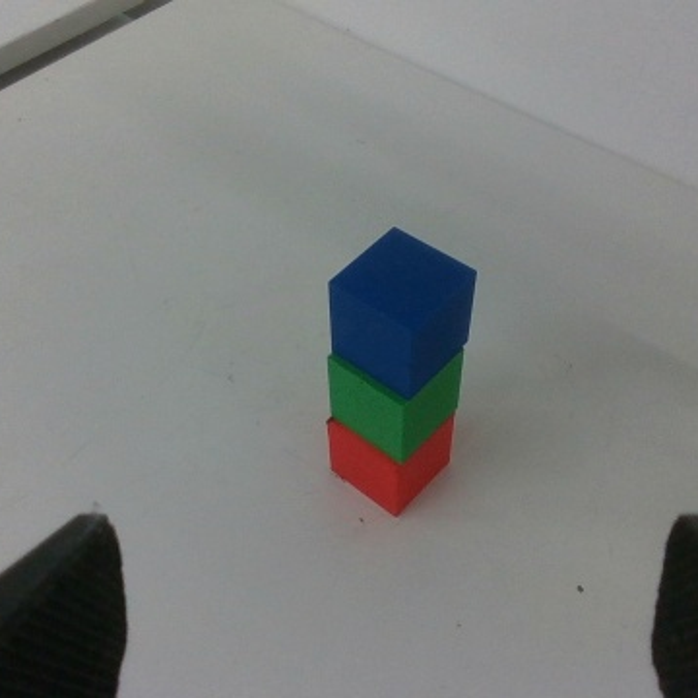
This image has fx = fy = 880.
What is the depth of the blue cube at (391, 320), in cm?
42.1
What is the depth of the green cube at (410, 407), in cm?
46.1
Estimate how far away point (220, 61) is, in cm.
77.9
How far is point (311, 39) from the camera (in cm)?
79.9
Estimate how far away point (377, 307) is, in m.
0.381
